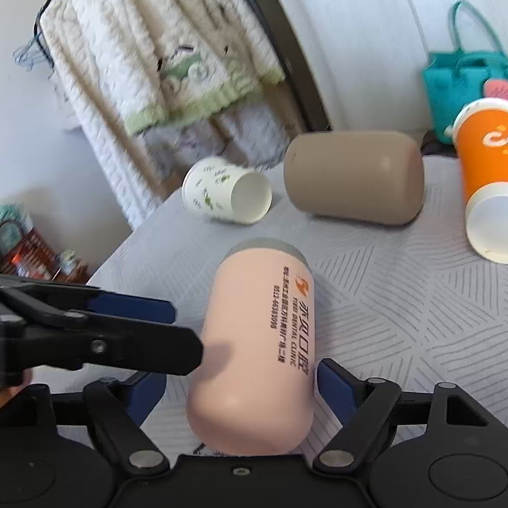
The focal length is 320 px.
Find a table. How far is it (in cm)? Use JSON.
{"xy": [431, 316], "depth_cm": 16.7}
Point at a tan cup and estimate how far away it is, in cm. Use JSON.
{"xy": [353, 182], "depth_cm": 21.9}
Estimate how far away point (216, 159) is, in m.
0.334
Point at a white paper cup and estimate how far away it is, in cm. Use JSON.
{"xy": [223, 195], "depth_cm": 29.3}
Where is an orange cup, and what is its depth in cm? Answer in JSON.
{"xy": [500, 178], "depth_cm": 14.0}
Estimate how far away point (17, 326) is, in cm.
7.6
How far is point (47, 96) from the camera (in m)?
1.021
